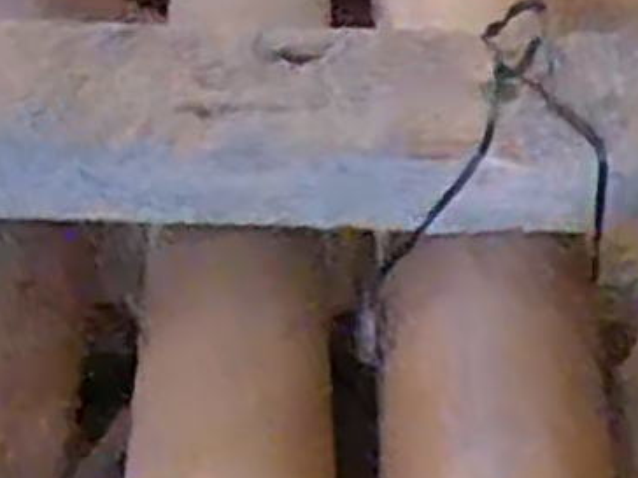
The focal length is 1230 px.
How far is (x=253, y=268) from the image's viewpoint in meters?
0.36

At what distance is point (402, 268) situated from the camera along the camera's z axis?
1.180 feet

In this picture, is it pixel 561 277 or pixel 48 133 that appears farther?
pixel 561 277

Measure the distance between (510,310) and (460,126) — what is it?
0.183 ft

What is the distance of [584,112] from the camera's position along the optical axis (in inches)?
13.39

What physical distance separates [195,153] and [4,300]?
0.241ft

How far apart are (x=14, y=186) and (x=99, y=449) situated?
0.08 metres

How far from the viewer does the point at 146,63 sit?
339mm

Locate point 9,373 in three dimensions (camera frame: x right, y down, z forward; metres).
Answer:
(-0.087, 0.038, 0.340)

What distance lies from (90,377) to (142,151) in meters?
0.07

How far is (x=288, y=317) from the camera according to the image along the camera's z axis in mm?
358

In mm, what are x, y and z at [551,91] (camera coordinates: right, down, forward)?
(62, -40, 343)

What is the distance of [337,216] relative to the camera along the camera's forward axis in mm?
353

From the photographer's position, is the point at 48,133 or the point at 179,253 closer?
the point at 48,133

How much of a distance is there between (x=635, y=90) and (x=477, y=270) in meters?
0.07

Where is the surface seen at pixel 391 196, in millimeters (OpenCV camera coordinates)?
(20, -12, 346)

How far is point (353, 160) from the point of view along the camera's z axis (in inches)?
13.19

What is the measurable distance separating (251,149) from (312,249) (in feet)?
0.14

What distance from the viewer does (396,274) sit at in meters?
0.36

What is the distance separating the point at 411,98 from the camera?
0.34 m
